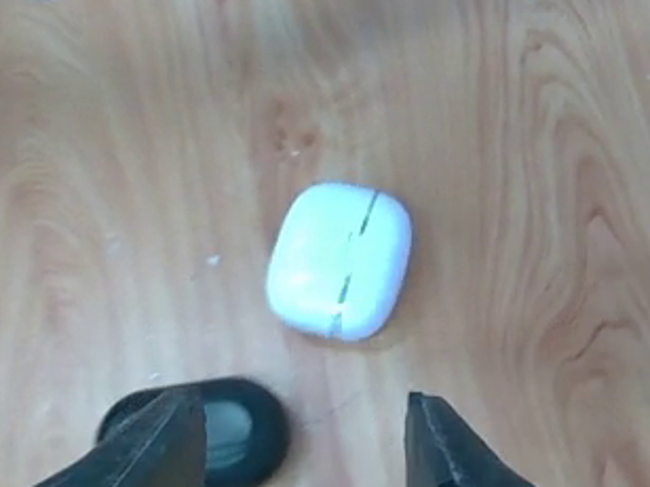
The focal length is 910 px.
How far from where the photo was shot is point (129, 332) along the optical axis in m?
0.34

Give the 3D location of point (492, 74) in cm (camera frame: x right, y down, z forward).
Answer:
(6.3, -6.3, 34.4)

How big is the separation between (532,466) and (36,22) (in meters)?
0.27

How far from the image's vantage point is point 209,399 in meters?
0.29

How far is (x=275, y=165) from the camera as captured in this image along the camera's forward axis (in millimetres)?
348

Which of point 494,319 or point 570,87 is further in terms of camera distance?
point 570,87

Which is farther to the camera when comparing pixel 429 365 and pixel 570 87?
pixel 570 87

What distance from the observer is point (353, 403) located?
309 mm

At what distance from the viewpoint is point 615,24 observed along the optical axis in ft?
1.12

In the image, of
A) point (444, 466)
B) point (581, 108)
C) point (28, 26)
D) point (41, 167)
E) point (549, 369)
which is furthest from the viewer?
point (28, 26)

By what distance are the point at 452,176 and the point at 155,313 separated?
0.395ft

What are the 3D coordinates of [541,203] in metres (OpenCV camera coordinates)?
(0.077, -0.014, 0.323)

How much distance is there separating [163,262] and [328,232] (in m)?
0.07

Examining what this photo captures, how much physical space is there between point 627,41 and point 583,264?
8.9 centimetres

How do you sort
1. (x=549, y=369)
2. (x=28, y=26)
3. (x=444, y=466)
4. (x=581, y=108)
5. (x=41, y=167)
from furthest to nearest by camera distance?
(x=28, y=26), (x=41, y=167), (x=581, y=108), (x=549, y=369), (x=444, y=466)

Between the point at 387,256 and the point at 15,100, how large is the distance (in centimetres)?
18.1

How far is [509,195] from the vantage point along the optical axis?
32.6 cm

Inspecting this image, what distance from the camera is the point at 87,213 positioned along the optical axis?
356 mm

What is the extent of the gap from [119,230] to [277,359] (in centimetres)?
8.3

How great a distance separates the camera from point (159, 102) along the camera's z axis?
1.208 feet

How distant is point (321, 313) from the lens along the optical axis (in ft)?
0.99

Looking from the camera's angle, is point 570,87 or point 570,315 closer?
point 570,315

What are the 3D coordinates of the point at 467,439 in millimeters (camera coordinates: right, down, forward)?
(19, 26, 119)
